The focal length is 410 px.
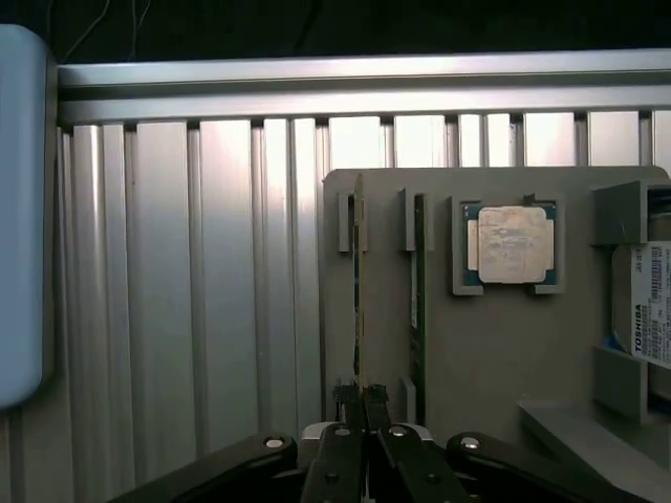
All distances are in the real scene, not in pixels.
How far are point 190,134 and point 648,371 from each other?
11.47 inches

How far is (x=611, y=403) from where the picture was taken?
9.07 inches

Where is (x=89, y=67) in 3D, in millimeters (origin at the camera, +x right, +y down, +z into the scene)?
(-152, -117, 253)

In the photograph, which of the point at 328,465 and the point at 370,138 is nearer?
the point at 328,465

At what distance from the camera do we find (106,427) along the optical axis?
10.11 inches

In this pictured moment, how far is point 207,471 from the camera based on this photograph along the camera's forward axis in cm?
8.5

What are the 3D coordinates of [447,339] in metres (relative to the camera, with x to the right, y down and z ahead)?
(0.067, 0.049, 0.246)

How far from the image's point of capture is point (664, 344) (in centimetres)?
20.0

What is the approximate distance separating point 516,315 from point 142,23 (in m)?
1.260

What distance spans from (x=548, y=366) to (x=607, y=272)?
6.6cm

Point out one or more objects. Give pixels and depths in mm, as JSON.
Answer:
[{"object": "white label", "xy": [652, 314], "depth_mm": 206}, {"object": "square silver processor chip", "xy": [515, 243], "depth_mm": 232}, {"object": "holder", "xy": [482, 355], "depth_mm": 246}]

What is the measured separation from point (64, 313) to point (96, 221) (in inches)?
2.42

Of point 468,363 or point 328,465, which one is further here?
point 468,363

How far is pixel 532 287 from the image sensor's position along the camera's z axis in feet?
0.782

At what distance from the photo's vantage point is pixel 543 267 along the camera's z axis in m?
0.232

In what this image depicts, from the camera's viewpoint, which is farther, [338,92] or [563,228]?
[338,92]

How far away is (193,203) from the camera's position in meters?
0.257

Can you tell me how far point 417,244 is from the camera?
22.6cm
